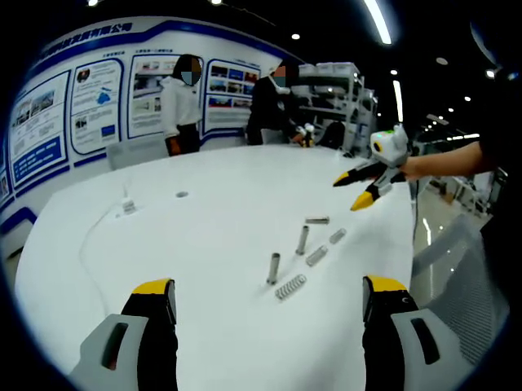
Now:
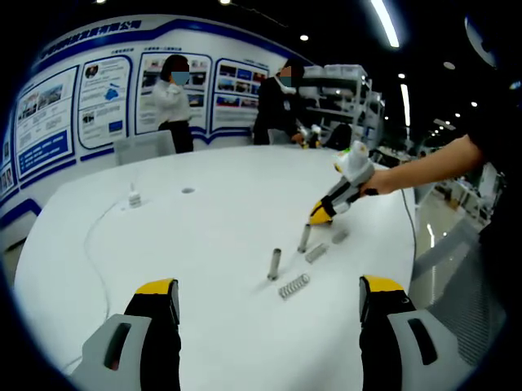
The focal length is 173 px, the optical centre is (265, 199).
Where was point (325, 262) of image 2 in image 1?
[323, 263]
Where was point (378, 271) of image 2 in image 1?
[378, 270]
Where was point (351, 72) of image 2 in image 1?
[343, 70]
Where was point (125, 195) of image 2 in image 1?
[118, 201]
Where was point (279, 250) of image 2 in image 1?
[278, 255]
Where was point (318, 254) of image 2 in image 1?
[319, 257]
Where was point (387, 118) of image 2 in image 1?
[379, 115]
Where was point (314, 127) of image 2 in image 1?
[307, 126]
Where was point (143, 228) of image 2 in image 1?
[138, 235]
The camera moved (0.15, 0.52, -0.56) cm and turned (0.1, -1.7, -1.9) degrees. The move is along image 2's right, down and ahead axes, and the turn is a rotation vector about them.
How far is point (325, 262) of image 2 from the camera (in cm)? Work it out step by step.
Same point in image 1: (323, 263)
Lens distortion: too large to triangulate
Depth by eye ≈ 28.5 cm
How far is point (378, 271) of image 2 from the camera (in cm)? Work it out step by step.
Same point in image 1: (378, 270)
Lens distortion: too large to triangulate
Depth by eye ≈ 25.9 cm
